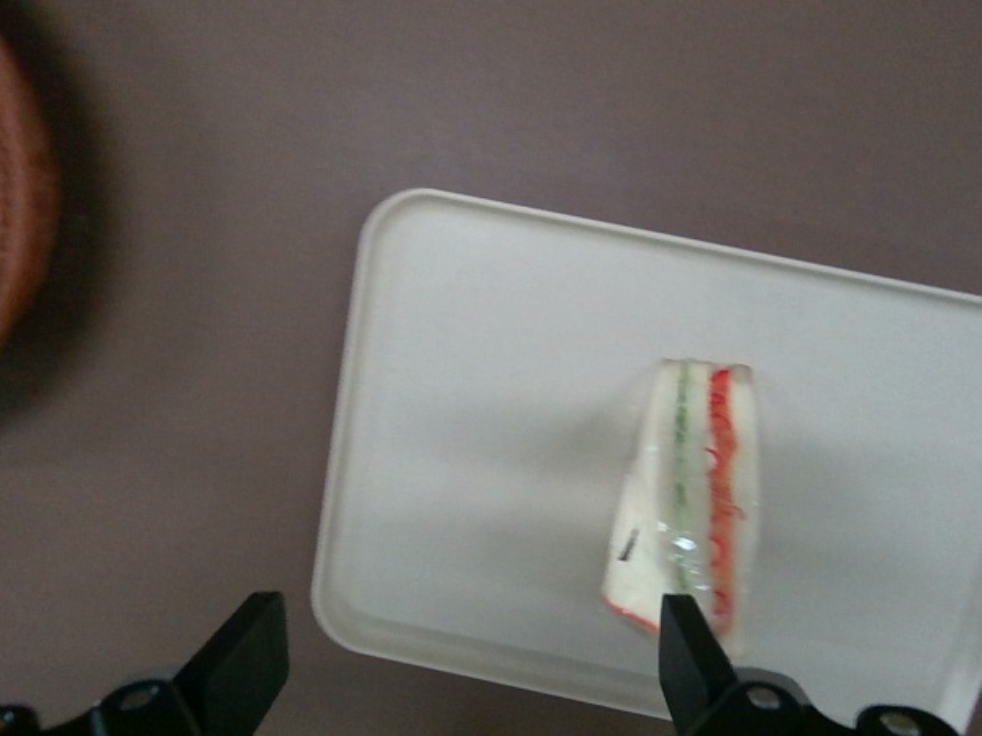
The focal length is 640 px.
Side offset from my fingertips to the tray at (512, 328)? [inches] Just the number. Positive means right.
Answer:
0.2
Is the gripper going to be short of the tray even after moving 20 in in the direction it points? Reply YES or NO.
Answer:
NO
What's the image-vertical offset of the tray from the gripper's line in the wrist camera? [inches] Just the number. Use signs: + is up.
Answer:
2.3
